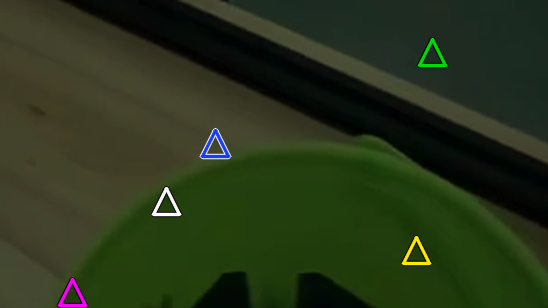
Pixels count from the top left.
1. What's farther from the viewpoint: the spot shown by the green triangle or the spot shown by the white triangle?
the spot shown by the green triangle
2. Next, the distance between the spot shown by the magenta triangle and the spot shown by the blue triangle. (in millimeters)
approx. 154 mm
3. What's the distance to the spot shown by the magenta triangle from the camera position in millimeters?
approx. 152 mm
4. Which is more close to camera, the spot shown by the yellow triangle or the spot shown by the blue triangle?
the spot shown by the yellow triangle
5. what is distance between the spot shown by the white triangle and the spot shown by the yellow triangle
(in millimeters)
approx. 74 mm
